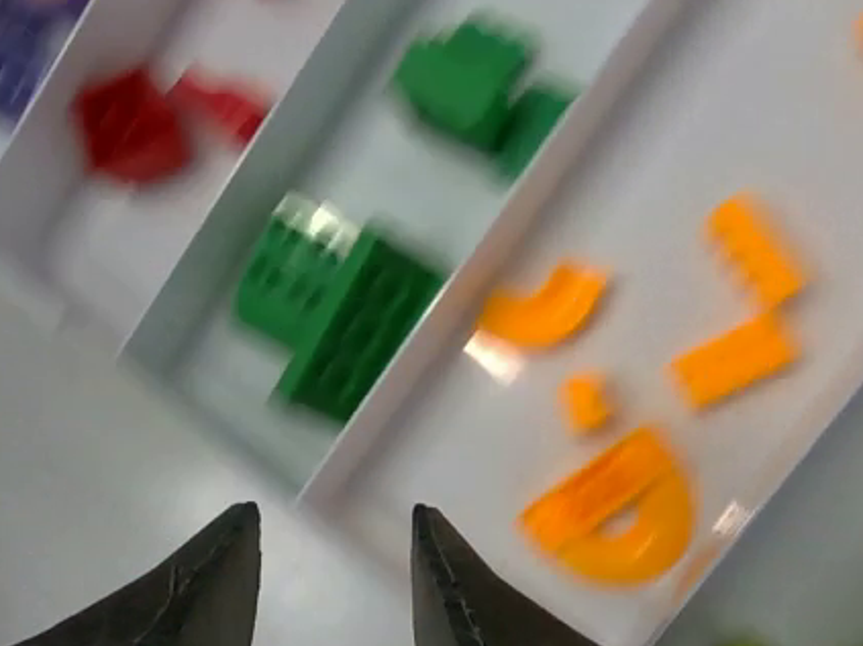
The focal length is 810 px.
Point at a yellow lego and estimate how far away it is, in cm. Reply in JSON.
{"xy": [537, 320], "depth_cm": 24.7}
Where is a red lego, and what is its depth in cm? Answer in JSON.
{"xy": [133, 133], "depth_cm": 27.9}
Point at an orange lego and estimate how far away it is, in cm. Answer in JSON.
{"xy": [759, 347], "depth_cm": 22.5}
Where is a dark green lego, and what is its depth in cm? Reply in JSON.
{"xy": [382, 290], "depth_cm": 25.0}
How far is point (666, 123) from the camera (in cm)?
24.2
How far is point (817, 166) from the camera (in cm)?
22.9
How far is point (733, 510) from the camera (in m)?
0.232
